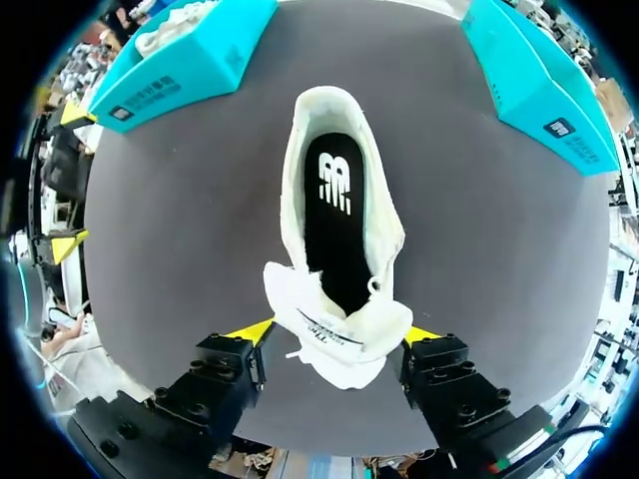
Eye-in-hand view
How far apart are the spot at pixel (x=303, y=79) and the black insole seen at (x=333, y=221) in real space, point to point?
0.216 m
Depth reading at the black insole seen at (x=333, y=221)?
0.197 m
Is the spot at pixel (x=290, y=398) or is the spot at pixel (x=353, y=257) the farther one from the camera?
The spot at pixel (x=290, y=398)
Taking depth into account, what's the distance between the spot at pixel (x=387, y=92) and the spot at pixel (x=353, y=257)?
0.225 m
